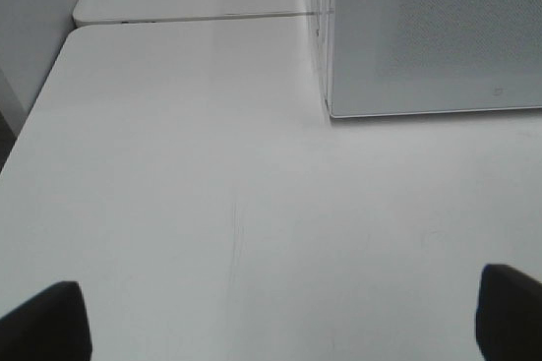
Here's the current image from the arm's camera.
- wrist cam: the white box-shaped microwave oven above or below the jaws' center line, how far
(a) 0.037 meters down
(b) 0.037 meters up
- (b)
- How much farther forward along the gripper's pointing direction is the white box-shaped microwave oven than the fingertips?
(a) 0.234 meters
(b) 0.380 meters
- (b)
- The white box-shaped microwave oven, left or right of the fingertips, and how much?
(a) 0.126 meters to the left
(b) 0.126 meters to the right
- (b)
